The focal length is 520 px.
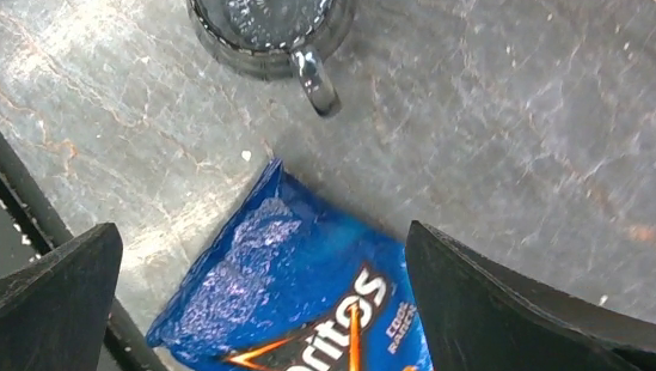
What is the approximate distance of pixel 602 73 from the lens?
1.213 feet

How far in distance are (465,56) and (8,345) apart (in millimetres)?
337

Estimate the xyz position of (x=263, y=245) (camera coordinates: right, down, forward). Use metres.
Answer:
(-0.044, 0.040, 0.342)

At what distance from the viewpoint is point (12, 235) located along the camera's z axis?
37.6 centimetres

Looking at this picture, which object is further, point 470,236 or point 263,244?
point 470,236

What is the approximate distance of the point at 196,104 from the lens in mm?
360

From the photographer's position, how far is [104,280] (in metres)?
0.129

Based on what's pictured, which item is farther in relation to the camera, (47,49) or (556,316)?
(47,49)

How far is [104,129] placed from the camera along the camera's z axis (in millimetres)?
361

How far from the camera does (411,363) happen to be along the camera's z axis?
38.3 cm

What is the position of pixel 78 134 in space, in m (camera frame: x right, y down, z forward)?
(-0.184, -0.038, 0.361)

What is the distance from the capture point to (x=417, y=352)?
0.384m

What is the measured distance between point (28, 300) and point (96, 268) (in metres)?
0.036

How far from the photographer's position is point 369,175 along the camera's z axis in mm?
379

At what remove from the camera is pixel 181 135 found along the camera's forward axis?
365 mm

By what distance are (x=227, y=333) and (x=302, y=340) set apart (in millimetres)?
53

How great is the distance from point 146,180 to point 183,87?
0.075m

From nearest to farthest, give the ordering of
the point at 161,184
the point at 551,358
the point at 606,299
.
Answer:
1. the point at 551,358
2. the point at 161,184
3. the point at 606,299

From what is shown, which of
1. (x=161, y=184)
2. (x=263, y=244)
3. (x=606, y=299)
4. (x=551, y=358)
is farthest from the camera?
(x=606, y=299)

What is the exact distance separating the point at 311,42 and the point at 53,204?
24.5cm

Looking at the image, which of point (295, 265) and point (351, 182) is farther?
point (351, 182)

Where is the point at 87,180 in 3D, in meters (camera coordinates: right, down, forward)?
(-0.181, -0.004, 0.370)

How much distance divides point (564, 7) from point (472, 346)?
0.318 metres
